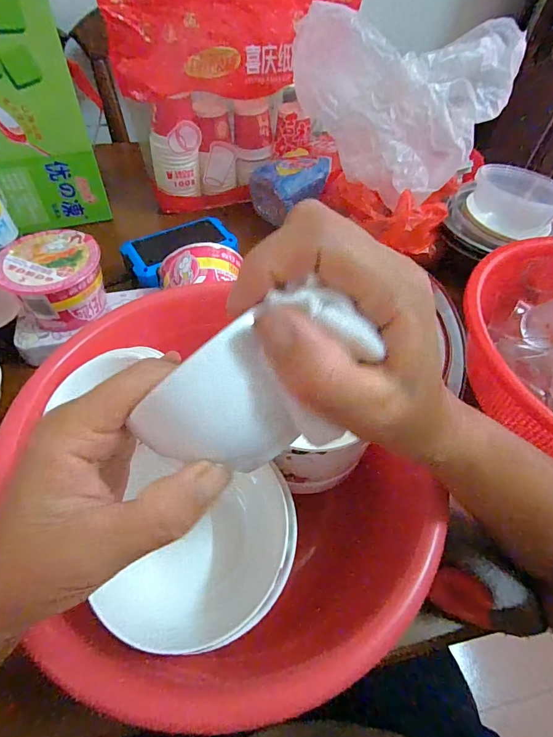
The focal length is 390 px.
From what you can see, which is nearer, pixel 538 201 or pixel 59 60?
pixel 59 60

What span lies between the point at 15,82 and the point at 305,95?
1.091 ft

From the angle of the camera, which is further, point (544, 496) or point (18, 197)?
point (18, 197)

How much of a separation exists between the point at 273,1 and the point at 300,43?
0.080m

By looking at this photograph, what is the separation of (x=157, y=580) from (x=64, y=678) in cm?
5.8

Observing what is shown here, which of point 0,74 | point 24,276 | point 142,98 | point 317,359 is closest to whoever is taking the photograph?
point 317,359

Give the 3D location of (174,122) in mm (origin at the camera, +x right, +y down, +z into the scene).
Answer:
(-139, -335, 516)

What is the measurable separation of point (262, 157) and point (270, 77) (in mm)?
113

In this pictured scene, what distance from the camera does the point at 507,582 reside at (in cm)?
27.1

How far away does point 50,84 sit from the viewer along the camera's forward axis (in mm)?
442

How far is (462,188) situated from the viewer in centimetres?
52.6

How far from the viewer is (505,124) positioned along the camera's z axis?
99.0 cm

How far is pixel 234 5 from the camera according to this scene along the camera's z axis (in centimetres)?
43.9

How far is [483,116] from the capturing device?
45.5 centimetres

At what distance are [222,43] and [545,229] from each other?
46.7cm

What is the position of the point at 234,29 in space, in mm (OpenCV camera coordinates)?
(-51, -409, 453)

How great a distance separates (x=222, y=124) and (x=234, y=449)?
576 millimetres

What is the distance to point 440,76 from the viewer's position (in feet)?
1.514

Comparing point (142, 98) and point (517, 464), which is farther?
point (142, 98)

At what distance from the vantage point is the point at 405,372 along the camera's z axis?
14.3 cm

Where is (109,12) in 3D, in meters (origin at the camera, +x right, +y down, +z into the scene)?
(-0.187, -0.398, 0.418)

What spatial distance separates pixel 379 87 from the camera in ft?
1.349

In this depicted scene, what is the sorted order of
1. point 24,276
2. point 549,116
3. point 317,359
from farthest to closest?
point 549,116 → point 24,276 → point 317,359
